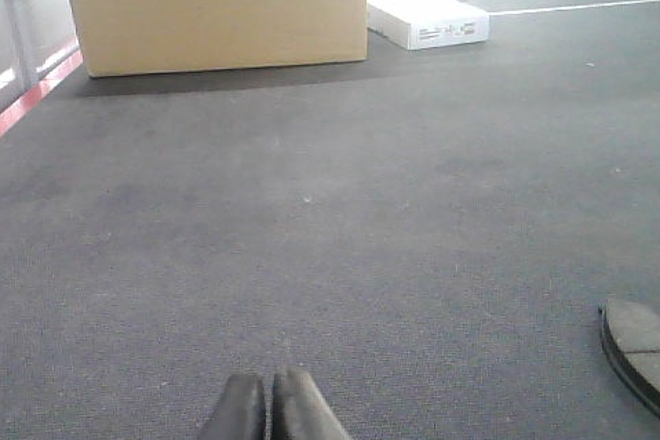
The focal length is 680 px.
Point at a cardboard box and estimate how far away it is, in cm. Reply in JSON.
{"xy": [214, 4], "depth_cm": 106.5}
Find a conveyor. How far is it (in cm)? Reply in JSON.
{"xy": [259, 210], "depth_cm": 59.3}
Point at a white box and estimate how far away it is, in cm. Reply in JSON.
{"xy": [430, 17], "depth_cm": 114.0}
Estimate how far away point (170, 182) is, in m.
0.670
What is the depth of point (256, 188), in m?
0.641
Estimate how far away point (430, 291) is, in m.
0.455
